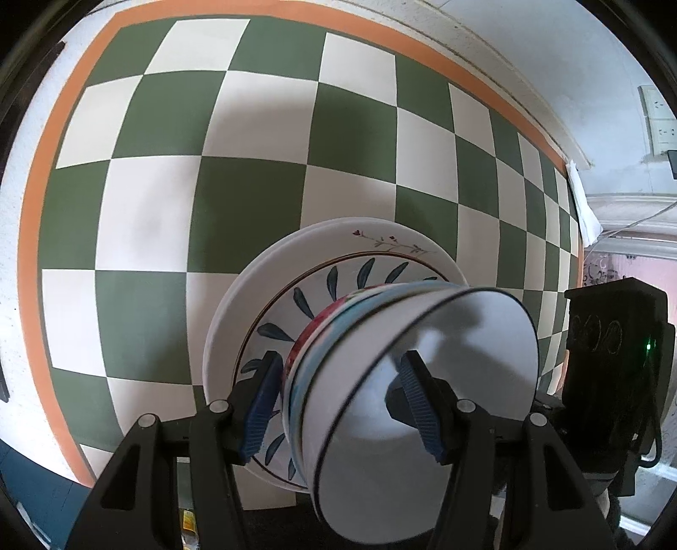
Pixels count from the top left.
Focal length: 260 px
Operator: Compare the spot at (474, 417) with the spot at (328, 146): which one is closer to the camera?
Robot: Comparing the spot at (474, 417) and the spot at (328, 146), the smaller distance from the camera belongs to the spot at (474, 417).
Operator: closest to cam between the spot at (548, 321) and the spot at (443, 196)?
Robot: Checking the spot at (548, 321) against the spot at (443, 196), the one with less depth is the spot at (443, 196).
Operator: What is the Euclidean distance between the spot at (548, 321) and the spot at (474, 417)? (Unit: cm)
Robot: The spot at (474, 417) lies at a distance from the spot at (548, 321) of about 37.4 cm.
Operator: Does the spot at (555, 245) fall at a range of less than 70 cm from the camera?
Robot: yes
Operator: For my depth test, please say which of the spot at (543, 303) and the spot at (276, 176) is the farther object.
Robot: Ranking the spot at (543, 303) and the spot at (276, 176) by depth, the farther comes out as the spot at (543, 303).
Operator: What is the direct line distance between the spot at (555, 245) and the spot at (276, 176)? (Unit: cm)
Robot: As the crow flies, the spot at (555, 245) to the spot at (276, 176) is 40.2 cm.
